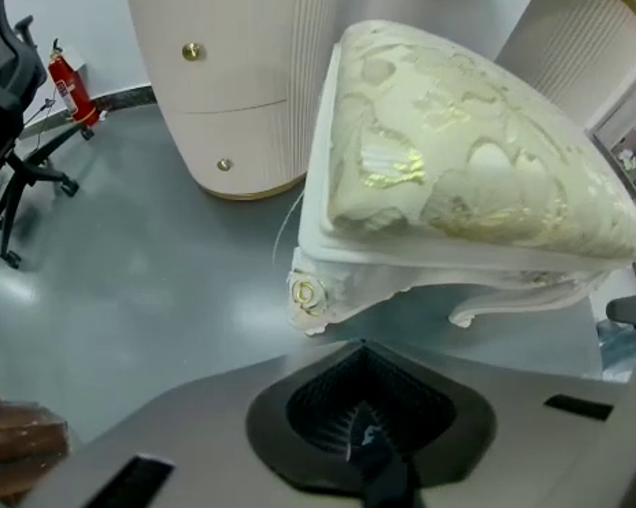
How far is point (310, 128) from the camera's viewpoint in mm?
374

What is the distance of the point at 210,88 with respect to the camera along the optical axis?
0.238 metres

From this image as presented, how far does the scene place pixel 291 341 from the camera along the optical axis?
15.34 inches

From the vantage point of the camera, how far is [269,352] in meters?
0.384

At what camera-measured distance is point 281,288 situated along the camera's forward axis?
1.410 feet

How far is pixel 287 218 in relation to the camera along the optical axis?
0.483 metres

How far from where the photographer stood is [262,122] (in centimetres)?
31.2

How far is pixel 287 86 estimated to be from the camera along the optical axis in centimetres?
27.4

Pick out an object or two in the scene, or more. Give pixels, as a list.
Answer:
- red fire extinguisher (74, 92)
